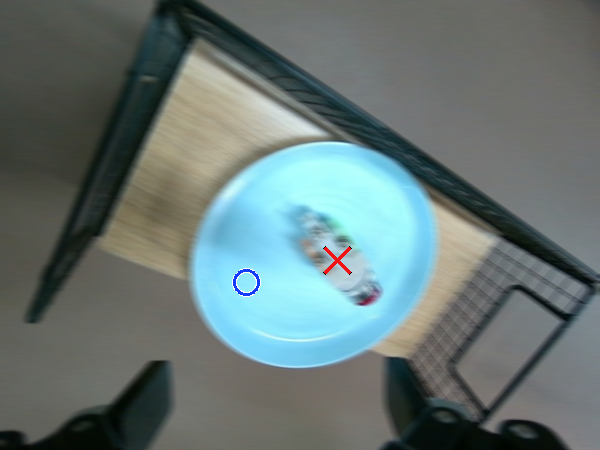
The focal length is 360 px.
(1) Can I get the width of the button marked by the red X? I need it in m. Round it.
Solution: Approximately 0.03 meters
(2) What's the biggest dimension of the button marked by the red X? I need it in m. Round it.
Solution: Approximately 0.08 meters
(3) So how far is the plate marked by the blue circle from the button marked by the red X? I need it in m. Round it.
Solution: Approximately 0.08 meters
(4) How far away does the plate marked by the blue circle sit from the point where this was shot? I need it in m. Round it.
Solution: Approximately 0.28 meters
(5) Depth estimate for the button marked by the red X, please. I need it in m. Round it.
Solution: Approximately 0.25 meters
